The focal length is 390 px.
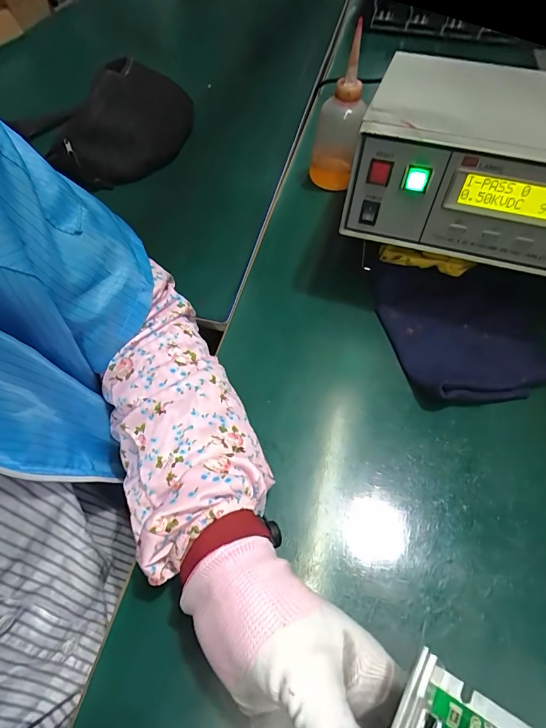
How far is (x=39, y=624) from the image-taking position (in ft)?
0.888

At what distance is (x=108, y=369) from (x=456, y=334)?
0.308 metres

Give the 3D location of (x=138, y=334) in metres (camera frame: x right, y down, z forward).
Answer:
(-0.102, -0.022, 0.300)

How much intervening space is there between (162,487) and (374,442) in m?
0.176

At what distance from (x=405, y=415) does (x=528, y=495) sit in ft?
0.351

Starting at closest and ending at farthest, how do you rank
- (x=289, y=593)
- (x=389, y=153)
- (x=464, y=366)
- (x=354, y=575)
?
(x=289, y=593)
(x=354, y=575)
(x=389, y=153)
(x=464, y=366)

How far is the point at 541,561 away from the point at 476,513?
0.161 ft

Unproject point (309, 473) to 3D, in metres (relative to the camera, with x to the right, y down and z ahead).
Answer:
(0.029, 0.087, 0.314)

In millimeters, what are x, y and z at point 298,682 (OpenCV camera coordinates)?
(11, 136, 169)

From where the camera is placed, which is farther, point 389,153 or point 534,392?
point 534,392

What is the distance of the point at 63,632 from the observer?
0.285 metres

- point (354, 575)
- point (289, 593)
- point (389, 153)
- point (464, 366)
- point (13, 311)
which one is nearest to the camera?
point (289, 593)

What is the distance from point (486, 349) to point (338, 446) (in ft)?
0.553

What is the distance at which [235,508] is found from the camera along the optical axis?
234 mm

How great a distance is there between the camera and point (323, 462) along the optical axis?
318mm

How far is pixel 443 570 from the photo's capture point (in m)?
0.275

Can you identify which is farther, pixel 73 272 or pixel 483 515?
pixel 483 515

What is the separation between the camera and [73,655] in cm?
29.7

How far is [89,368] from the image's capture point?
0.295m

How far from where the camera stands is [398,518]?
0.293 metres

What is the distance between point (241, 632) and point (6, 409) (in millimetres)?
170

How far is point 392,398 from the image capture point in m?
0.350

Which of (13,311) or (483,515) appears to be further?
(483,515)
